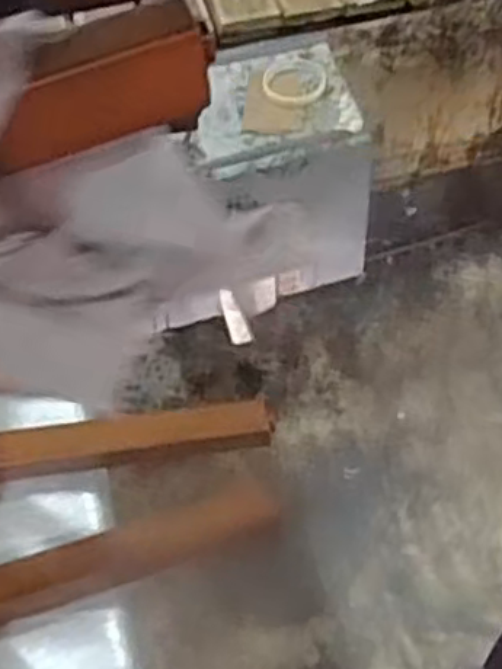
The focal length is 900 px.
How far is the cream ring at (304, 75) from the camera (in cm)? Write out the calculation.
Endpoints: (260, 84), (328, 84)
True size ≈ 9.8 cm
Apparent size = 328 - 260 = 68 px
Depth = focal length * true size / apparent size = 900 * 9.8 / 68 = 129.7 cm
